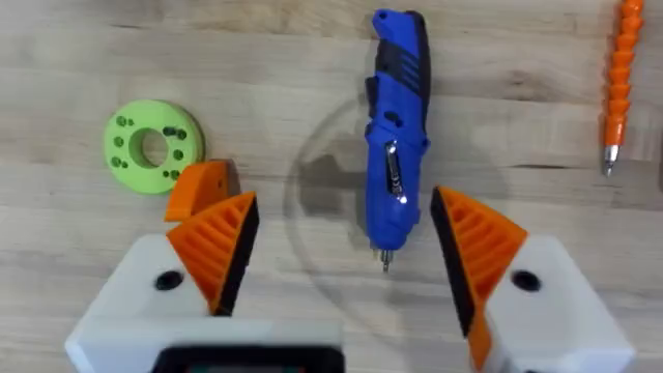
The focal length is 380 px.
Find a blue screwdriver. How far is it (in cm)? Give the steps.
Location: (399, 83)
Edges: (367, 140), (428, 141)
Size in pixels = √((428 − 367)² + (141 − 140)²) = 61 px
Physical size ≈ 5.2 cm
Distance from the camera = focal length × physical size / size in pixels = 380 × 5.2 / 61 = 32.4 cm
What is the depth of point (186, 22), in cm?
35.2
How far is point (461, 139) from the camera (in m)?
0.351
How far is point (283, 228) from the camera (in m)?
0.372
